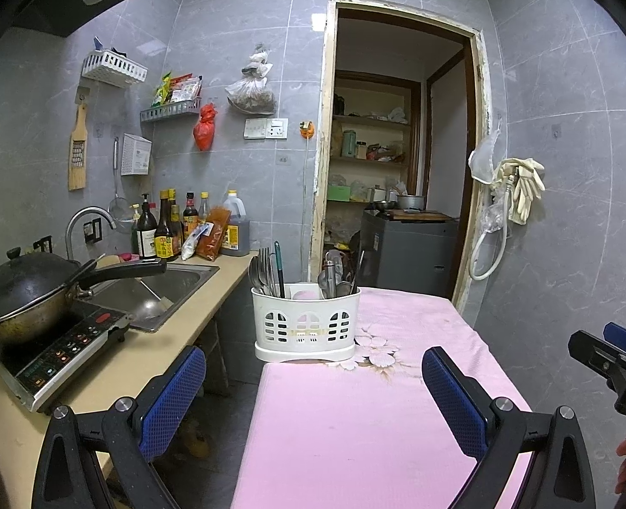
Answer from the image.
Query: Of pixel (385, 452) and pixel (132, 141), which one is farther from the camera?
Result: pixel (132, 141)
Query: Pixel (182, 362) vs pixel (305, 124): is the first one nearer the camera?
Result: yep
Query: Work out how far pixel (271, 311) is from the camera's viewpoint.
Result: 415 mm
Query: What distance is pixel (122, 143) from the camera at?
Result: 746 mm
